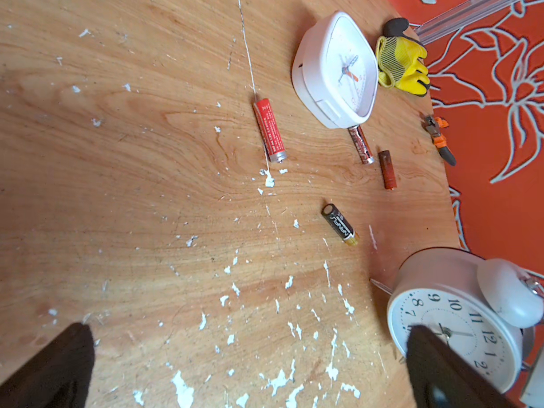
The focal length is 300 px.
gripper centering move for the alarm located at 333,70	Right by 7.2 cm, then up by 4.0 cm.
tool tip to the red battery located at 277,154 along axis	15.5 cm.
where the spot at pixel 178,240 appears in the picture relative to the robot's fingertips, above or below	Above.
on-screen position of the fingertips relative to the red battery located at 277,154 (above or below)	Below.
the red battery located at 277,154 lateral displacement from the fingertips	Right by 1.6 cm.
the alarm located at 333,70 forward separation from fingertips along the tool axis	23.2 cm.
